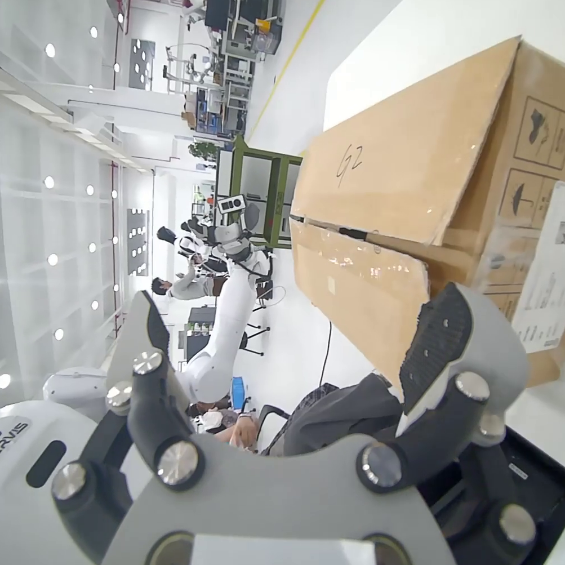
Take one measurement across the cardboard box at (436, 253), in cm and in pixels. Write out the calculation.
Physical span ~ 23.7 cm
Opposite edges: (387, 376), (523, 42)
Span in the image = sqrt((523 - 387)**2 + (376 - 42)**2) = 361 px
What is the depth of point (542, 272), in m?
0.176
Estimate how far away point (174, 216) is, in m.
6.258
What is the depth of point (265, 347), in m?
3.864
